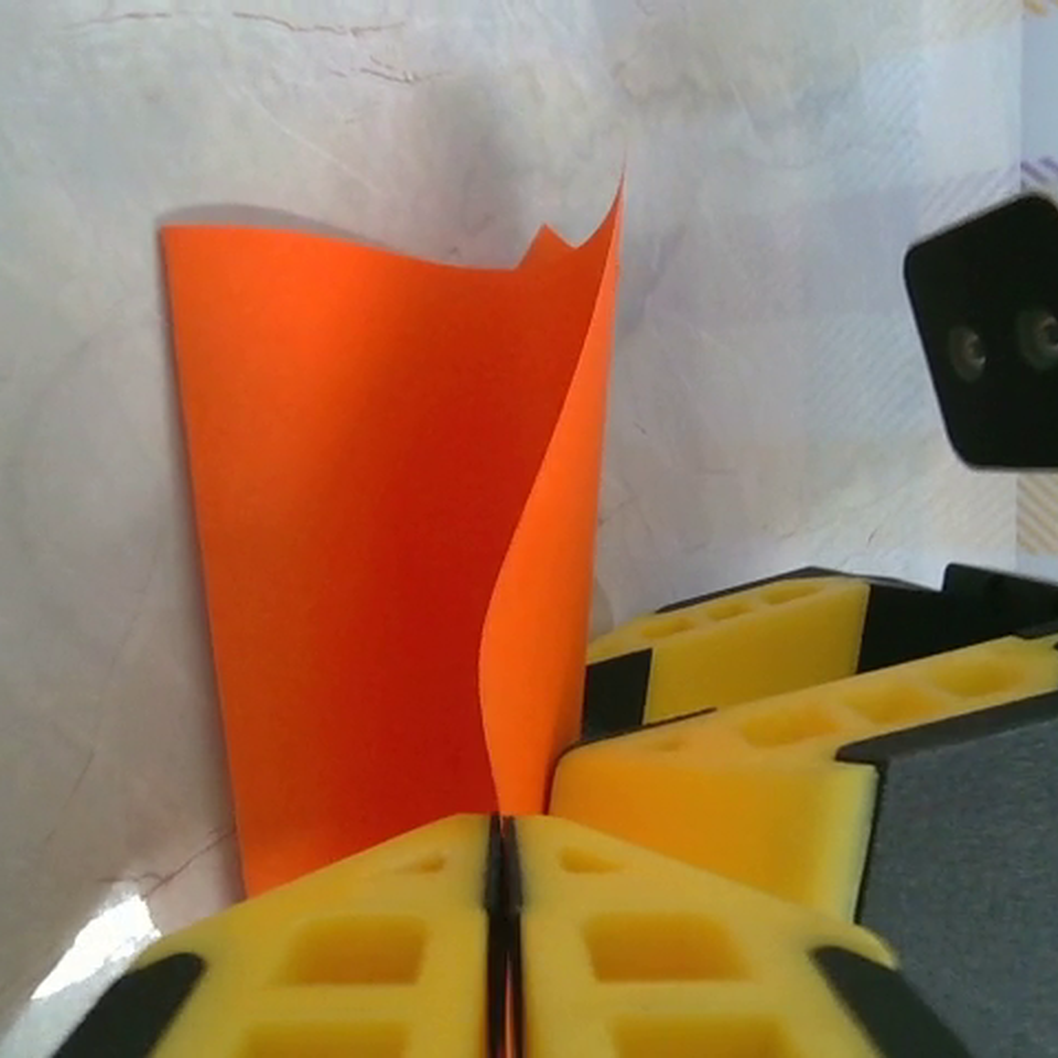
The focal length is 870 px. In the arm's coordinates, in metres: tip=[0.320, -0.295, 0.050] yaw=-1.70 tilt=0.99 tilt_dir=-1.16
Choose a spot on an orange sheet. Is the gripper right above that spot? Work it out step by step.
Orange sheet: pixel (393, 413)
Spot straight below the gripper: (370, 821)
Gap right in the picture ≈ 0.007 m
Gap up in the picture ≈ 0.050 m
Picture right, in the arm's axes = (cos(yaw), sin(yaw)) = (cos(-1.70), sin(-1.70)) = (-0.129, -0.992)
Picture up, in the arm's axes = (-sin(yaw), cos(yaw)) = (0.992, -0.129)
Move = gap right * picture right + gap up * picture up = 0.007 * (-0.129, -0.992) + 0.050 * (0.992, -0.129) = (0.049, -0.013) m
Target = tip + move = (0.320, -0.295) + (0.049, -0.013) = (0.369, -0.308) m
Distance to move = sqrt(0.049^2 + (-0.013)^2) = 0.051 m
Lined up (within 0.02 m)? 0.051 >= 0.02, so no
